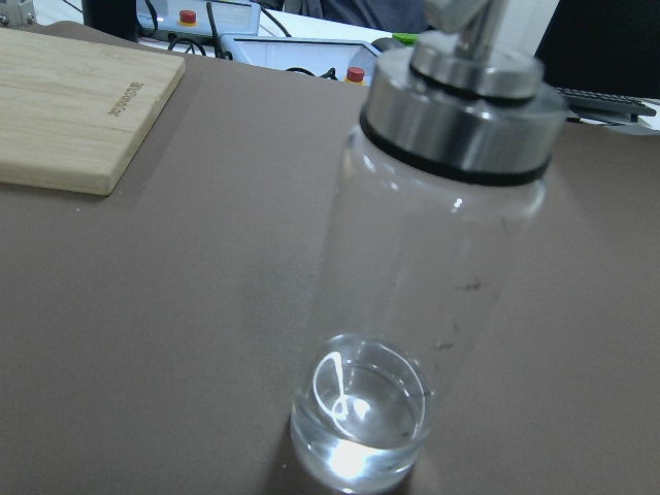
- Work out how far the spot at x=272, y=18 is from the spot at x=127, y=318. (in mm) Just the number.
= 928
- For the spot at x=387, y=351 and the spot at x=87, y=423, which is farther from the camera?
= spot at x=87, y=423
- How far apart, point to point, are the spot at x=87, y=423 and the spot at x=508, y=338 (mm)? Just the number.
= 227
- Estimate the distance between the camera and the spot at x=272, y=18. (in mm) Just the number.
= 1014
